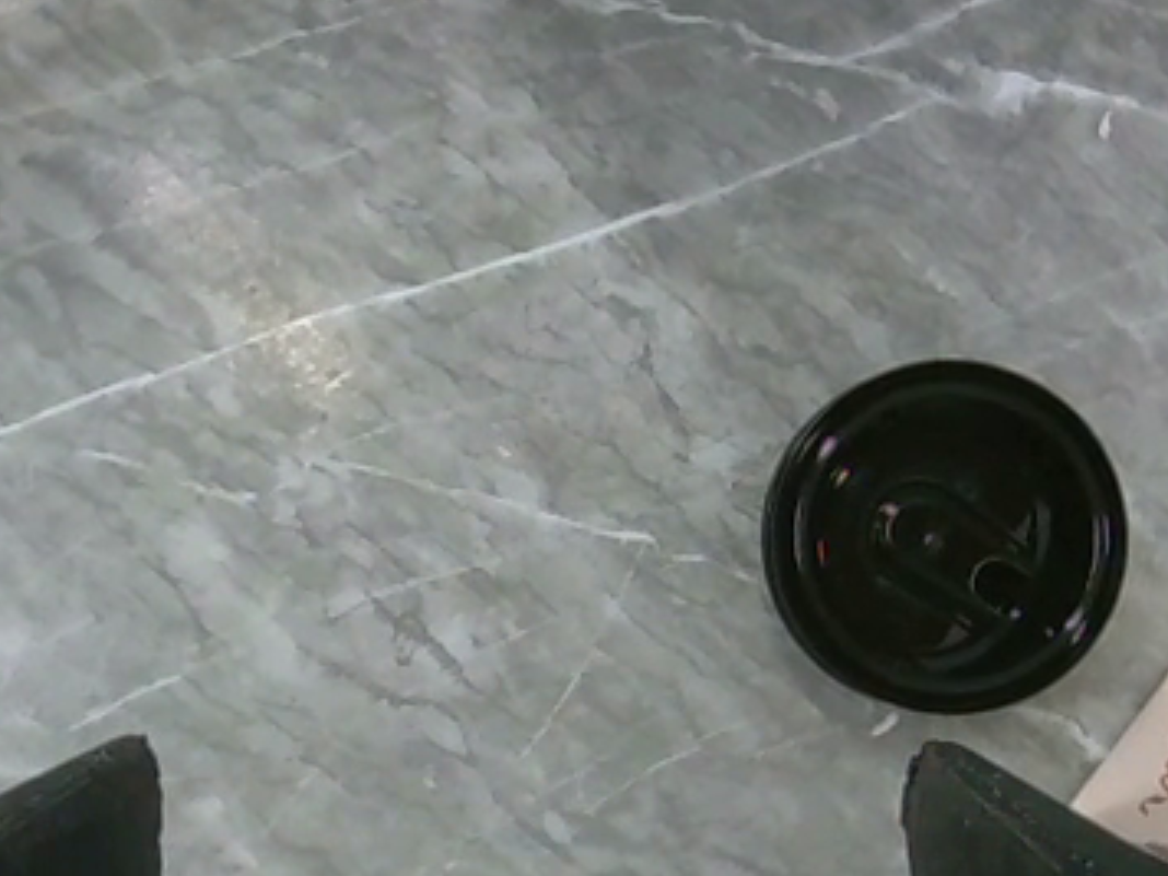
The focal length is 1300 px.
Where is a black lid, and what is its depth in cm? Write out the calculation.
Location: (943, 536)
Edges: (762, 536), (1126, 536)
Apparent size = 1126 - 762 = 364 px
True size ~ 9.2 cm
Distance = focal length * true size / apparent size = 1300 * 9.2 / 364 = 32.9 cm
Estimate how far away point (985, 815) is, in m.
0.123
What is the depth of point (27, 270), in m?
0.333
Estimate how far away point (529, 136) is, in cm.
35.2
